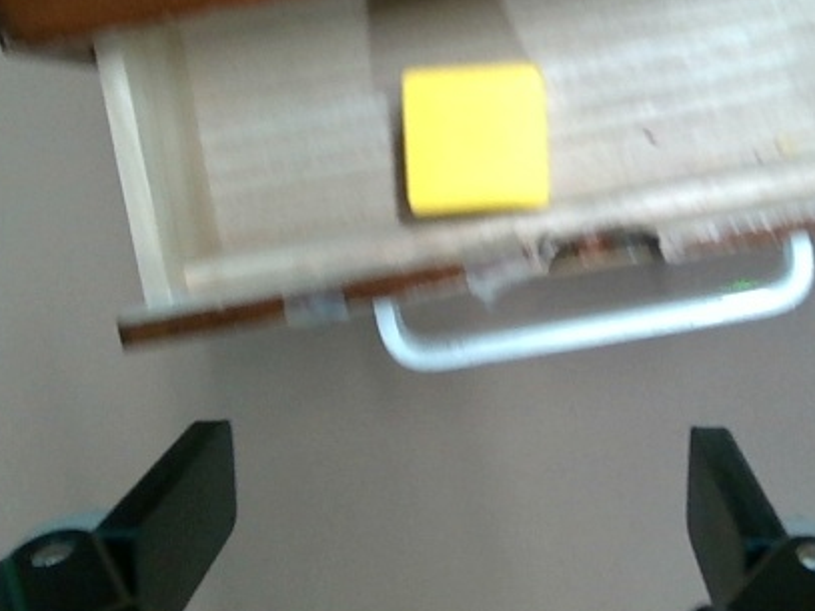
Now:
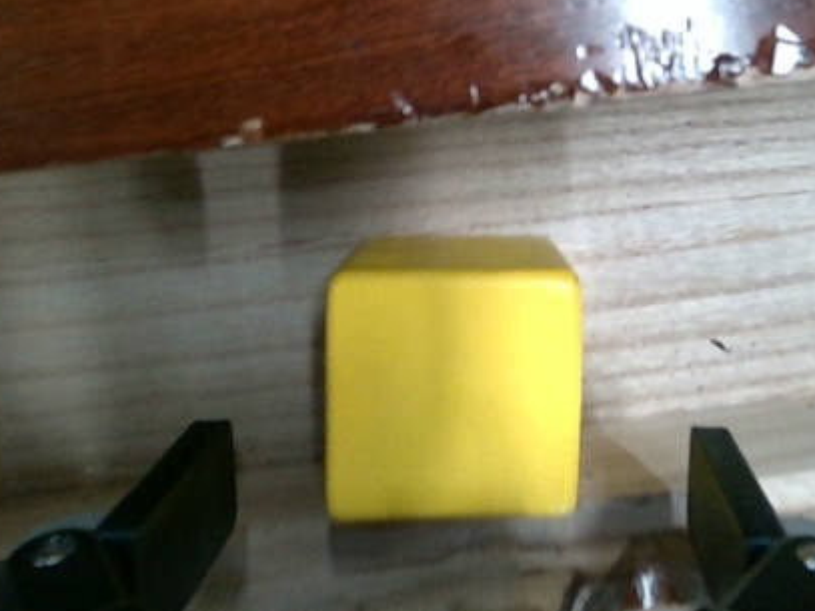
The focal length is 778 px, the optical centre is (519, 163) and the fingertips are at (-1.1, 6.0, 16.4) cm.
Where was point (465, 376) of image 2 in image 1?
[479, 124]
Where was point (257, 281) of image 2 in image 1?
[359, 109]
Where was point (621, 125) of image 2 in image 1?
out of view
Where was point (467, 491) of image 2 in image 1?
[483, 189]
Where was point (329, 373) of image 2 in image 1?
[405, 133]
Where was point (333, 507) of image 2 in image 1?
[413, 205]
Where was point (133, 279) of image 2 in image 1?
[288, 115]
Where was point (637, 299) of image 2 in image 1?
[595, 109]
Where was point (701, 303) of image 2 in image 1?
[636, 111]
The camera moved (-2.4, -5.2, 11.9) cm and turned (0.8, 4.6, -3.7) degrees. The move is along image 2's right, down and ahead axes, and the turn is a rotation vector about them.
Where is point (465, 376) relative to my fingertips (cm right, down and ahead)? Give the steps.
Same point in image 1: (479, 124)
Lens distortion: small
With the camera's turn undone = (479, 124) rotated by (-0.8, -4.6, 3.7) degrees = (418, 130)
Shift in y = 130 - 376 = -246 px
Pixels from centre = 130 - 163 = -33 px
Depth = (focal length * move down - pixels from centre * move ahead) / shift = (778 * (-5.2) - (-33) * 11.9) / (-246) = (-4045.6 - (-392.7)) / (-246) = -3652.9 / (-246) = 14.8 cm
Right of the camera = (x - centre x) * depth / focal length = (465 - 519) * 14.8 / 778 = -1.0 cm
Down from the camera = (y - centre y) * depth / focal length = (376 - 163) * 14.8 / 778 = 4.1 cm
From the fingertips = (right, down, depth) - fingertips = (-1.0, 4.1, 14.8) - (-1.1, 6.0, 16.4) = (0.1, -1.9, -1.6) cm
If I closed now, would that point be between the fingertips? no
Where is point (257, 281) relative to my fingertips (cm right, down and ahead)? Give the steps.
Same point in image 1: (359, 109)
Lens distortion: small
With the camera's turn undone = (359, 109) rotated by (-0.8, -4.6, 3.7) degrees = (296, 106)
Shift in y = 106 - 281 = -175 px
Pixels from centre = 106 - 163 = -57 px
Depth = (focal length * move down - pixels from centre * move ahead) / shift = (778 * (-5.2) - (-57) * 11.9) / (-175) = (-4045.6 - (-678.3)) / (-175) = -3367.3 / (-175) = 19.2 cm
Right of the camera = (x - centre x) * depth / focal length = (257 - 519) * 19.2 / 778 = -6.5 cm
Down from the camera = (y - centre y) * depth / focal length = (281 - 163) * 19.2 / 778 = 2.9 cm
From the fingertips = (right, down, depth) - fingertips = (-6.5, 2.9, 19.2) - (-1.1, 6.0, 16.4) = (-5.4, -3.1, 2.8) cm
If I closed now, would that point be between the fingertips? no
